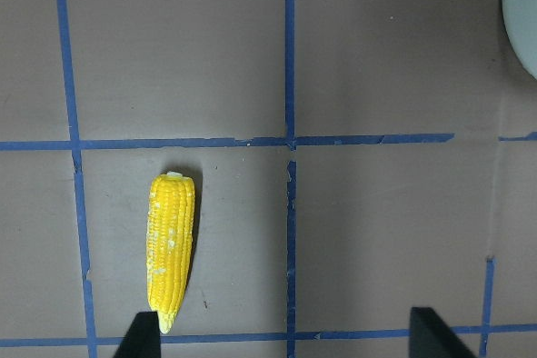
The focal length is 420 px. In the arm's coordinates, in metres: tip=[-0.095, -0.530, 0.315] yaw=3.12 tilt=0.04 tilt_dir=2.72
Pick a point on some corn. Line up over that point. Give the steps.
Corn: at (172, 194)
Where the gripper would land: (252, 184)
Error right in the picture ≈ -0.084 m
Error up in the picture ≈ -0.002 m
Picture right, in the arm's axes = (cos(yaw), sin(yaw)) = (cos(3.12), sin(3.12)) = (-1.000, 0.022)
Picture up, in the arm's axes = (-sin(yaw), cos(yaw)) = (-0.022, -1.000)
Move = error right × picture right + error up × picture up = -0.084 × (-1.000, 0.022) + (-0.002) × (-0.022, -1.000) = (0.084, 0.000) m
Target = tip + move = (-0.095, -0.530) + (0.084, 0.000) = (-0.011, -0.530) m
Distance to move = √(0.084² + 0.000²) = 0.084 m
Lined up already (within 0.02 m)? 0.084 ≥ 0.02, so no
